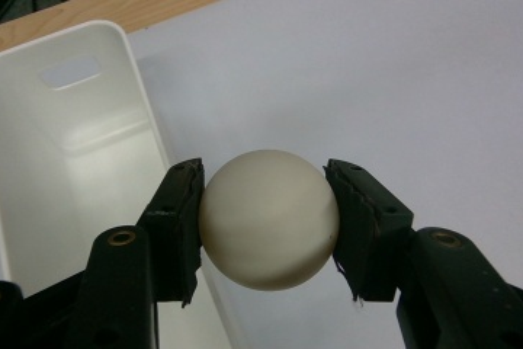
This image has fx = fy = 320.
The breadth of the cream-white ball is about 4.0 centimeters.
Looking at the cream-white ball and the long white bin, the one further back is the long white bin.
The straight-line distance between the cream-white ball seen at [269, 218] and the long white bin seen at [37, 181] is 19.4 centimeters.
